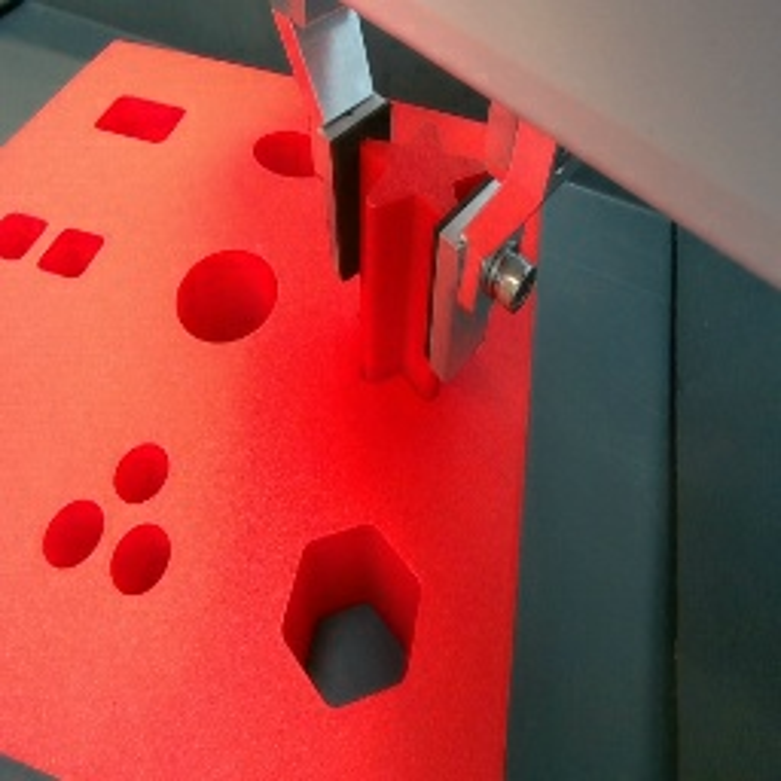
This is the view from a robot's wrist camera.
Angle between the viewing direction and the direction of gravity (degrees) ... 37 deg
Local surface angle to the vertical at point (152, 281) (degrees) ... 90 deg
